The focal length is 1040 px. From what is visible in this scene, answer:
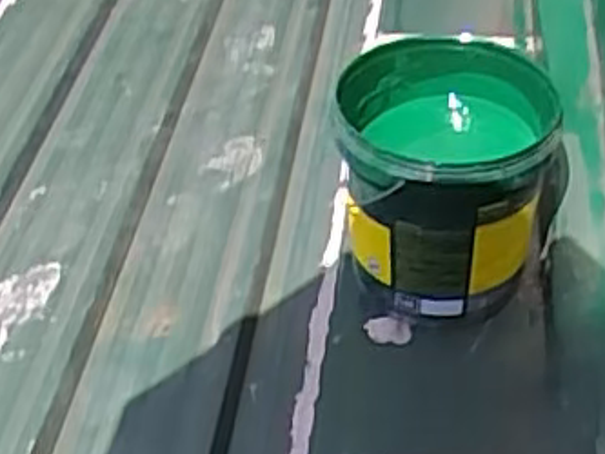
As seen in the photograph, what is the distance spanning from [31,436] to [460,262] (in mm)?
670

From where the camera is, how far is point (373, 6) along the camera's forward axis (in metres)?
2.446

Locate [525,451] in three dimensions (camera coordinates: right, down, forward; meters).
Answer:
(0.295, 0.297, 1.339)

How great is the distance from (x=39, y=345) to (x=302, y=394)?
455mm

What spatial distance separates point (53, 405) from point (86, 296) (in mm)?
231

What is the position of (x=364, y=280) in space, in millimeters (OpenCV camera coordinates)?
(96, 83, 1603)

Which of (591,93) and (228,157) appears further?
(228,157)

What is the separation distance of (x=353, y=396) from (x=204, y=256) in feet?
1.467

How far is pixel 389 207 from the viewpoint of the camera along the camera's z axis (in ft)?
4.675

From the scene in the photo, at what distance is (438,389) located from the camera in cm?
144.2

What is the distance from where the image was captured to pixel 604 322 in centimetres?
136.3

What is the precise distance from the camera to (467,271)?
149.2 cm

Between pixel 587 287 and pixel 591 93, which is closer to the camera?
pixel 587 287

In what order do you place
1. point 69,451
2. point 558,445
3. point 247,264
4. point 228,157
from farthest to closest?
point 228,157 → point 247,264 → point 69,451 → point 558,445

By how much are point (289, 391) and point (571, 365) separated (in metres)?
0.435

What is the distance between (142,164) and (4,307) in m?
0.375

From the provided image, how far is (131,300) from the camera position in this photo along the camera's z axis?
1.740 m

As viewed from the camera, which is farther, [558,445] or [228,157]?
[228,157]

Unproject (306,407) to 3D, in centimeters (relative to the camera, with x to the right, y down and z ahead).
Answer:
(0.6, 26.5, 151.7)

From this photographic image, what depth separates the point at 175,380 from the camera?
5.212ft

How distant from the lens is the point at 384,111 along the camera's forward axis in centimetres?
162.6

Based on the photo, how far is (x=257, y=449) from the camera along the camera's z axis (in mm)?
1467

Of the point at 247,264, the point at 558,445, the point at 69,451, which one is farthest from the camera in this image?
the point at 247,264
